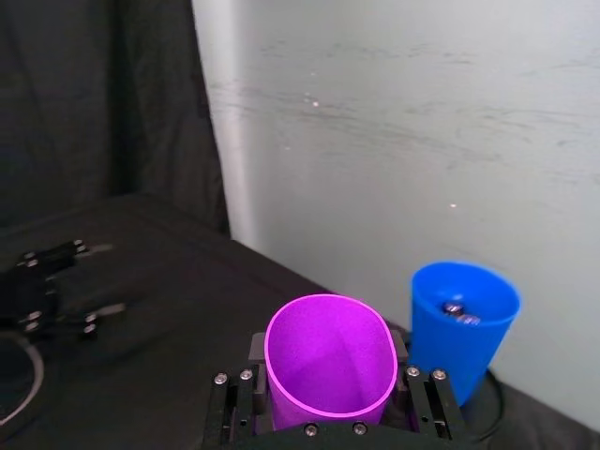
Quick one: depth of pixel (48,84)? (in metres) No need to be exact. 0.67 m
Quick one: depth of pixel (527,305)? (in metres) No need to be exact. 0.63 m
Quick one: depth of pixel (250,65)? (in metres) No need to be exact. 0.86 m
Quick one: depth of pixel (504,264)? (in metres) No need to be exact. 0.63 m
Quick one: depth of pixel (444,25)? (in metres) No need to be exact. 0.56 m
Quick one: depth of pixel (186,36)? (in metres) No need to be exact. 0.80 m
